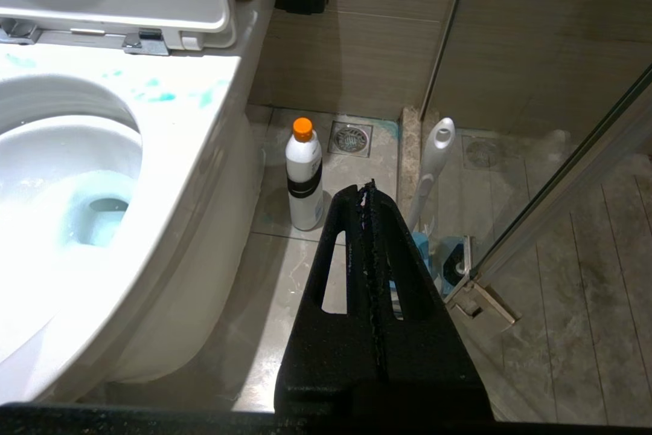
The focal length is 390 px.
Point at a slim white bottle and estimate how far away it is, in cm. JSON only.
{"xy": [304, 148], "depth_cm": 63.6}
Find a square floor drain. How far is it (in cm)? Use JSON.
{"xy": [349, 135], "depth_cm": 97.8}
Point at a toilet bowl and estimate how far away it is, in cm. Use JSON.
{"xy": [100, 156], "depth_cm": 55.1}
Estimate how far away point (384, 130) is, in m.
0.982
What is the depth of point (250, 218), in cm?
82.6
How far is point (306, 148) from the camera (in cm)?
63.6
